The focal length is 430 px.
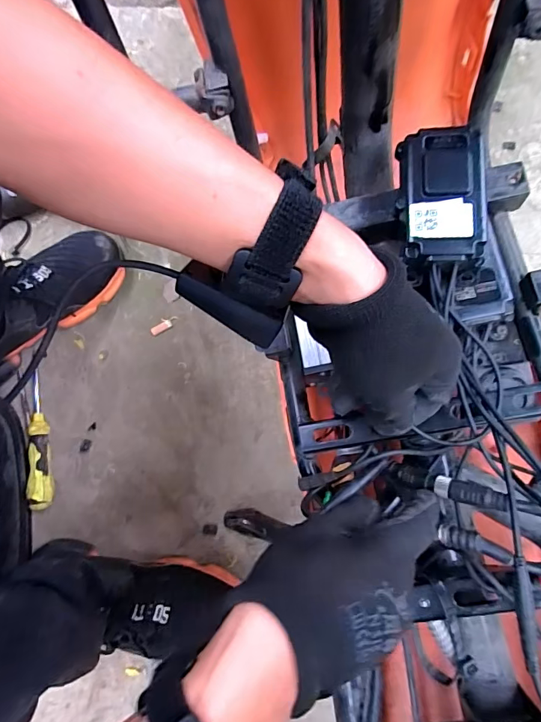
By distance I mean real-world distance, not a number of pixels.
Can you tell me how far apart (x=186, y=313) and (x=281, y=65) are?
31.7 cm

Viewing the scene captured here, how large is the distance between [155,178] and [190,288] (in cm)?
8.3

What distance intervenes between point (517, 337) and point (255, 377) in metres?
0.324

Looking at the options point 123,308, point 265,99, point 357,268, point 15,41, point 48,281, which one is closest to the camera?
point 15,41

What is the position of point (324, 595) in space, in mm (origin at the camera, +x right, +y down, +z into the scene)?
(27, 117, 213)

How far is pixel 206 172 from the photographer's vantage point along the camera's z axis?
0.186 m

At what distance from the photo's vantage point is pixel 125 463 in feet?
1.869

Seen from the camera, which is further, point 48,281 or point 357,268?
point 48,281

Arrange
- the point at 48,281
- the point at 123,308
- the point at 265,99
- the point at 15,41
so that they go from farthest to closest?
the point at 123,308
the point at 48,281
the point at 265,99
the point at 15,41

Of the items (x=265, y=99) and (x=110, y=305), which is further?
(x=110, y=305)

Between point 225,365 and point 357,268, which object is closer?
point 357,268

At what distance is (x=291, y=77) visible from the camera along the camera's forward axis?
1.467 feet

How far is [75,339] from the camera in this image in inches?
23.67

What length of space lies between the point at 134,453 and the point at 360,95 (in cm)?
47.8

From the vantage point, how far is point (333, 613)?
211 millimetres

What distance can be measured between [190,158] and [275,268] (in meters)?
0.061

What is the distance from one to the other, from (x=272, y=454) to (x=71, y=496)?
26.7cm

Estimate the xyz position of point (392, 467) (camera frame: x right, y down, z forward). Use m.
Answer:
(0.093, 0.081, 0.326)

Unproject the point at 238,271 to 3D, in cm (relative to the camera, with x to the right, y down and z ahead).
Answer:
(-1.6, -4.4, 21.2)

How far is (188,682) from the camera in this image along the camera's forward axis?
0.201m

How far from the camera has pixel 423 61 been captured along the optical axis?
420 millimetres

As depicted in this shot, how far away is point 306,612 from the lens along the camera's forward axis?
21.0 cm

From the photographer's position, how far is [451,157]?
315 mm
